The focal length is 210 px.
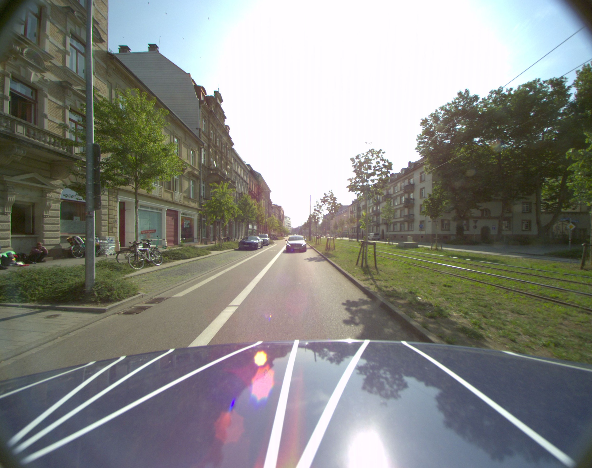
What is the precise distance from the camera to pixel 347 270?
8.48 m

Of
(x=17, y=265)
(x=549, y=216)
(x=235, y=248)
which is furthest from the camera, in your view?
(x=549, y=216)

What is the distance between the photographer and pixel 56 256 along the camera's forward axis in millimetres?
10055

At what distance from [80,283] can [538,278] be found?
1403 cm

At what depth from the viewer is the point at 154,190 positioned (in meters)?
10.3

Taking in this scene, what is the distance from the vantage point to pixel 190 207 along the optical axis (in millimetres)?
22054

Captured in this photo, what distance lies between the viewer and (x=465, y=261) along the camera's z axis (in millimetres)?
12001

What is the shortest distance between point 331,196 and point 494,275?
12.3 m

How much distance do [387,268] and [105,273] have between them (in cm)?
1105

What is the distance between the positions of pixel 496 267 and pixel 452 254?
544cm

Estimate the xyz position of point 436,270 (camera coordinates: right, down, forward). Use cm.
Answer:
(615, 151, 918)

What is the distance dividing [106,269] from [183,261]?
4366mm

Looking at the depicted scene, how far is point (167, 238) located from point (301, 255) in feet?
40.9

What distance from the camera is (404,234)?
47.1m

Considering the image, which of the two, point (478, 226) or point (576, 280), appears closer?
point (576, 280)

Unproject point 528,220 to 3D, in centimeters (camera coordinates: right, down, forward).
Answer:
(4140, -290, 3721)

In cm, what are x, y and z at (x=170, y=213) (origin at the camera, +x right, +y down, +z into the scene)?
(-1175, -216, 1929)

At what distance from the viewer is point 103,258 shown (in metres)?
11.9

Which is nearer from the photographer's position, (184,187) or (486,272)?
(486,272)

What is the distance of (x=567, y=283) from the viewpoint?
6.70 metres

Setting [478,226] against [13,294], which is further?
[478,226]

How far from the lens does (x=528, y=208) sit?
37.2 meters

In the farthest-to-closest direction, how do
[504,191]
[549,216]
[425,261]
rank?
[549,216], [504,191], [425,261]
